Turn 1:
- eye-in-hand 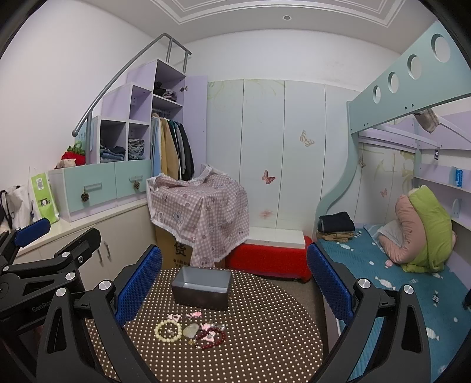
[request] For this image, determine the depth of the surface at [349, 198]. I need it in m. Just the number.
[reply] 1.49
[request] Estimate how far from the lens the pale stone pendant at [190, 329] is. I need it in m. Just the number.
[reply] 0.32
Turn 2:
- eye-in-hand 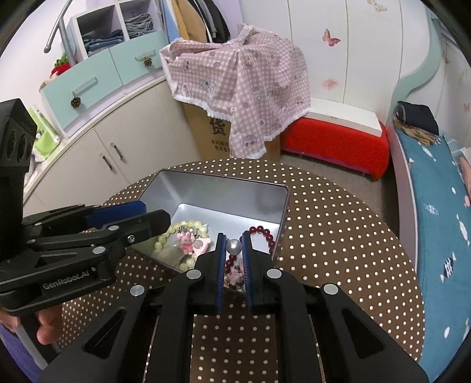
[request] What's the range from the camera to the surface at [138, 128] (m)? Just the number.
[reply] 0.76
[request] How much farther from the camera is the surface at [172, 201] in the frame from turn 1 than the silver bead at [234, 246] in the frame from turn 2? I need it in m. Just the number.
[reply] 1.03
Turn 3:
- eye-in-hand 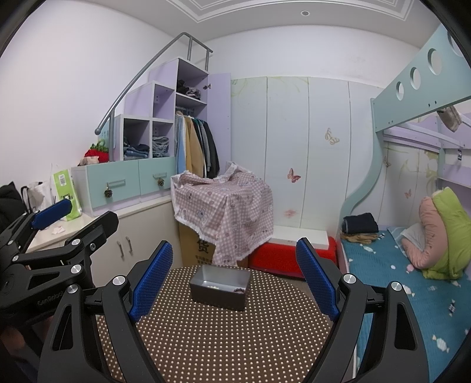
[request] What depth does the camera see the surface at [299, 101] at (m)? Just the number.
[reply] 1.45
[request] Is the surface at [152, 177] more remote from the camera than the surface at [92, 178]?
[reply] yes
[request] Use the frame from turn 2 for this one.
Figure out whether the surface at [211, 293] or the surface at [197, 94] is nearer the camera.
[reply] surface at [211, 293]
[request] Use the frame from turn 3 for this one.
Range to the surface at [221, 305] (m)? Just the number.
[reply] 0.40
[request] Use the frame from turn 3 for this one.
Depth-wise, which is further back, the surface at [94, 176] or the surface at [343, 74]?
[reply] surface at [343, 74]
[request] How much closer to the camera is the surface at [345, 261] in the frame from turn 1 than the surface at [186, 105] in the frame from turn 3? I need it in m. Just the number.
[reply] 0.62
